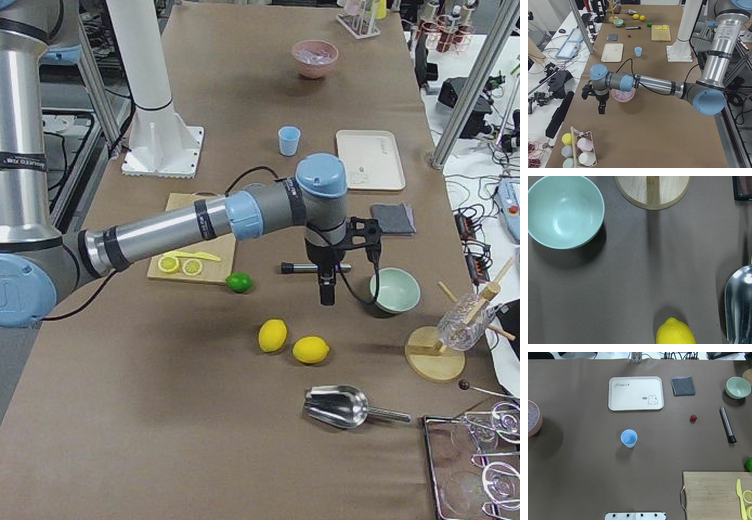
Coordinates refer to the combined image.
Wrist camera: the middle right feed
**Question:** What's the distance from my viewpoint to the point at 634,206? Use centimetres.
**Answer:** 44.2 centimetres

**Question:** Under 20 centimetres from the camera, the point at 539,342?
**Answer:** no

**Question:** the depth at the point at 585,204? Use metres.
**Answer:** 0.423 metres

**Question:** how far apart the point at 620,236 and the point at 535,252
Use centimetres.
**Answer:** 15.7 centimetres

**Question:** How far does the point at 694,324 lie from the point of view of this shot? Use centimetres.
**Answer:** 40.3 centimetres

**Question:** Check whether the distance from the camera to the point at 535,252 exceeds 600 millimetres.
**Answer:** no

